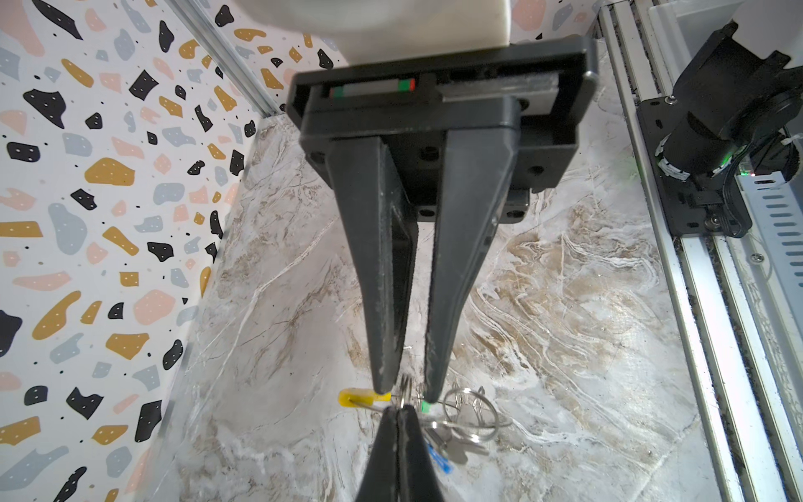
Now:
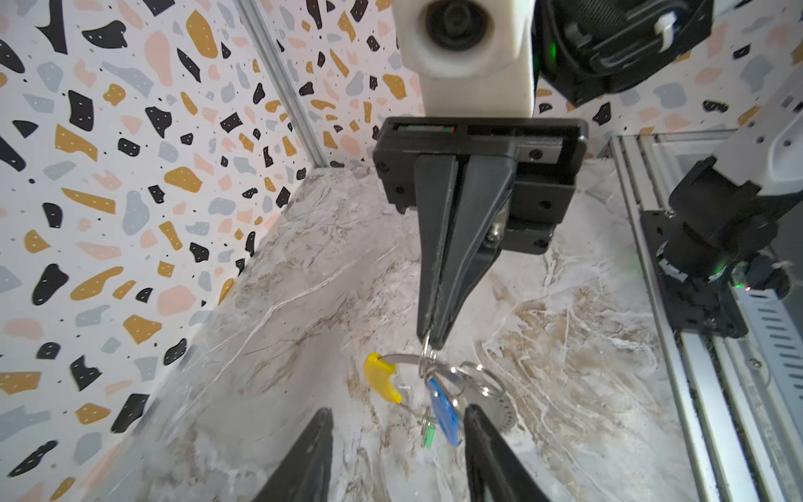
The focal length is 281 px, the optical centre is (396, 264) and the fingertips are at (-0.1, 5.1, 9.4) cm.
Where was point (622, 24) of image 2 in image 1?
out of view
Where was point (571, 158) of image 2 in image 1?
[571, 103]
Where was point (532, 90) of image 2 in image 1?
[507, 7]
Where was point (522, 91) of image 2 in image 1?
[492, 10]
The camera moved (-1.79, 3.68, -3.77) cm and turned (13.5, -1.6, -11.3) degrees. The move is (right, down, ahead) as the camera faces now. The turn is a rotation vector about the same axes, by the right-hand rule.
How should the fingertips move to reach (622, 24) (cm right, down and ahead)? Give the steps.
In image 1: out of view, so can't triangulate
Depth by eye ≈ 15.5 cm
Right of the camera ≈ 12.5 cm
Down from the camera ≈ -12.4 cm
From the fingertips = (right, down, depth) − fingertips = (12.5, -12.4, 15.5) − (-0.1, 5.1, 9.4) = (12.6, -17.5, 6.1) cm
Between the fingers? no
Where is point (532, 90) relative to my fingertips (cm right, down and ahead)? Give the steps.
In image 1: (507, 7)
Lens distortion: small
Corrected for the turn = (507, 7) rotated by (-13.5, 1.6, 11.3) degrees = (534, 128)
Shift in y = 128 − 90 = 38 px
Pixels from centre = 128 − 264 = -136 px
Depth = (focal length × move down − pixels from centre × move ahead) ÷ shift = (281 × 3.68 − (-136) × (-3.77)) ÷ 38 = (1034.08 − 512.72) ÷ 38 = 521.36 ÷ 38 = 13.7 cm
Right of the camera ≈ 6.6 cm
Down from the camera ≈ -8.0 cm
From the fingertips = (right, down, depth) − fingertips = (6.6, -8.0, 13.7) − (-0.1, 5.1, 9.4) = (6.7, -13.1, 4.3) cm
Between the fingers? no
